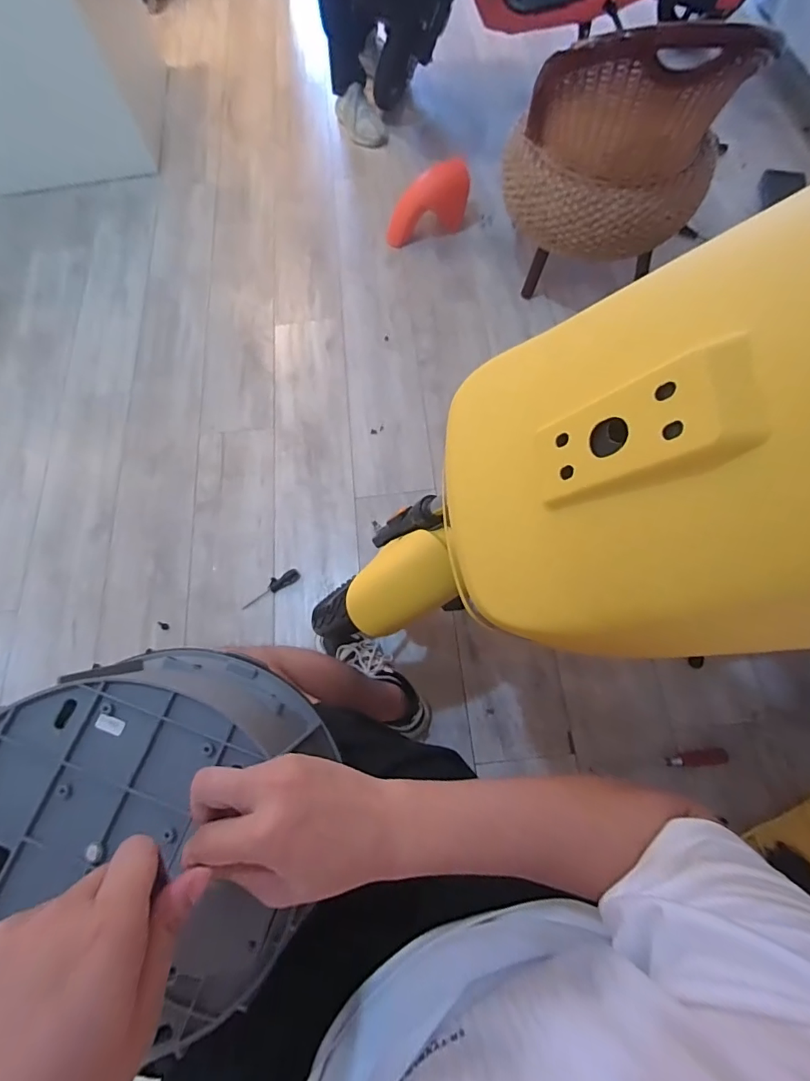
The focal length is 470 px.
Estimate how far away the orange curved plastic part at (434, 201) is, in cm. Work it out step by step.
Edges: (463, 160), (390, 247)
Real span across the line of sight: about 34.2 cm
Span in pixels = sqrt((463 - 390)^2 + (247 - 160)^2) = 114 px
Distance = focal length * real span / span in pixels = 470 * 34.2 / 114 = 141.0 cm
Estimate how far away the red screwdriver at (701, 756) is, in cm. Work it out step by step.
Edges: (665, 760), (728, 755)
Real span across the line of sight: about 12.8 cm
Span in pixels = sqrt((728 - 665)^2 + (760 - 755)^2) = 63 px
Distance = focal length * real span / span in pixels = 470 * 12.8 / 63 = 95.5 cm
